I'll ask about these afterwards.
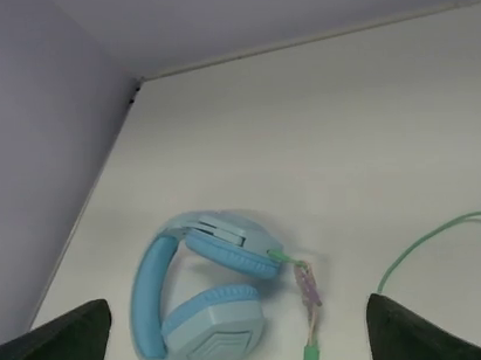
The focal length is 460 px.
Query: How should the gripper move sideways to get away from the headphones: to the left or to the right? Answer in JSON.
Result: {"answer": "right"}
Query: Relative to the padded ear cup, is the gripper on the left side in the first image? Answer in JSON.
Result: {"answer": false}
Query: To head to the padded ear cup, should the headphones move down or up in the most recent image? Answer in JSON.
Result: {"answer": "up"}
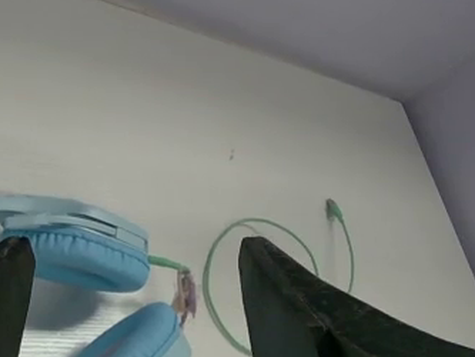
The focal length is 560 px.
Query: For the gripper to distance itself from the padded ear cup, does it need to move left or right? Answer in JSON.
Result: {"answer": "right"}
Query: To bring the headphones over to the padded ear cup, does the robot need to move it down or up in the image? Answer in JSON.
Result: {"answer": "down"}
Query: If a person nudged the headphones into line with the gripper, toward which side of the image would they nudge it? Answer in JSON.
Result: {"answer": "right"}
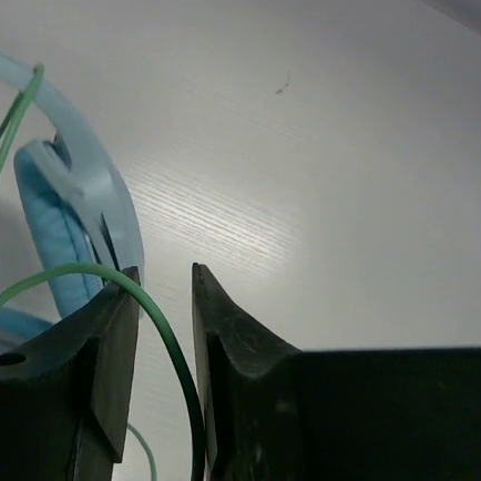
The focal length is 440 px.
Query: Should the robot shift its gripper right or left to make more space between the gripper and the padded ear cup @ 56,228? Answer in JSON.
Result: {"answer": "right"}
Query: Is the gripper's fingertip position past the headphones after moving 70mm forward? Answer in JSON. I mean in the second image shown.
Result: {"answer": false}
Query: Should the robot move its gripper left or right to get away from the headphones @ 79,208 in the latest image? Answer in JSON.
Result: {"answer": "right"}
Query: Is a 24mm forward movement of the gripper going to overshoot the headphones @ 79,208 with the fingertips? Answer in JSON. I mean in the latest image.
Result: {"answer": false}
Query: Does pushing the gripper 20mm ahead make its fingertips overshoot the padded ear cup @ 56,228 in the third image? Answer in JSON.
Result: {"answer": false}
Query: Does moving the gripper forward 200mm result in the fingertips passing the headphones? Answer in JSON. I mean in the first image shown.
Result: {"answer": true}
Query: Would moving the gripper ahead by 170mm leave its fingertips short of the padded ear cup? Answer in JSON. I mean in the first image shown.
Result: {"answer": true}
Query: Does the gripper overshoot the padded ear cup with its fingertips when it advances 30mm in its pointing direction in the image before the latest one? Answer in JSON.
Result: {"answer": false}
